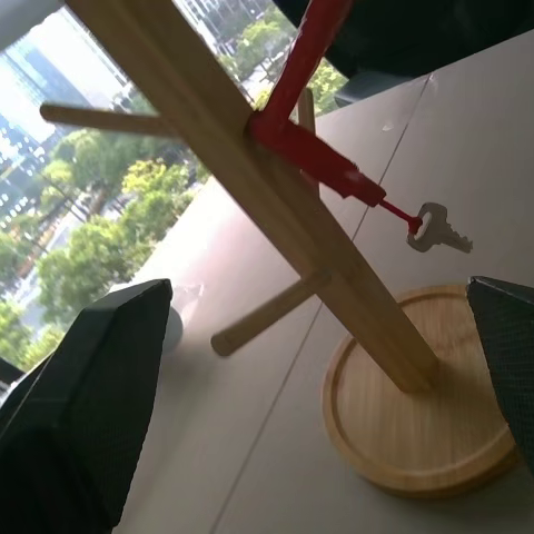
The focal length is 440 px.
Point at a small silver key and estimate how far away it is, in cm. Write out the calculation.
Pixel: (437, 233)
Endpoints: (439, 244), (440, 205)
Apparent size = sqrt((440 - 439)^2 + (244 - 205)^2) = 39 px
Real size ≈ 1.7 cm
Depth = focal length * real size / apparent size = 440 * 1.7 / 39 = 19.2 cm
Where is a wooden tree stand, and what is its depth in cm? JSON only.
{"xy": [413, 416], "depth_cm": 22.7}
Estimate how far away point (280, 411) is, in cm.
30.2
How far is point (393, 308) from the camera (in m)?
0.218
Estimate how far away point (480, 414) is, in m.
0.206
